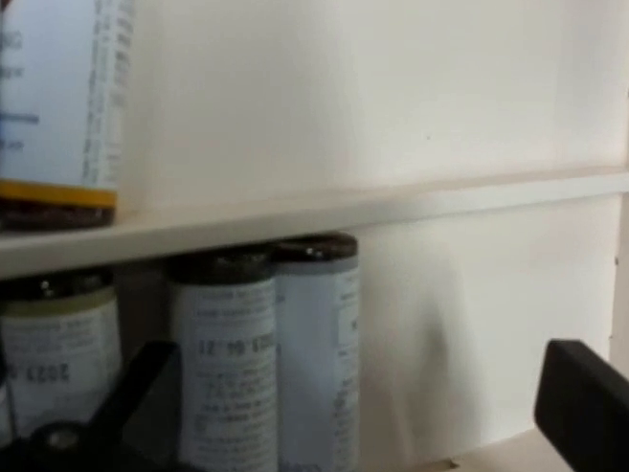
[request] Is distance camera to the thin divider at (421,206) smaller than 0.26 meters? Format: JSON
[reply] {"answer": true}
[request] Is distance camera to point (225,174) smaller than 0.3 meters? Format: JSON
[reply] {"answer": true}
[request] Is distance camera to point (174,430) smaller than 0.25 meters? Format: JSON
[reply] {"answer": true}
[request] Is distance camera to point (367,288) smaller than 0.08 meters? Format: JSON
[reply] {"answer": false}
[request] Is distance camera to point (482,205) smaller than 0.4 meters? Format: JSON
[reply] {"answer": true}
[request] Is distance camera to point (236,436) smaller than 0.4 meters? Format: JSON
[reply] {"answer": true}
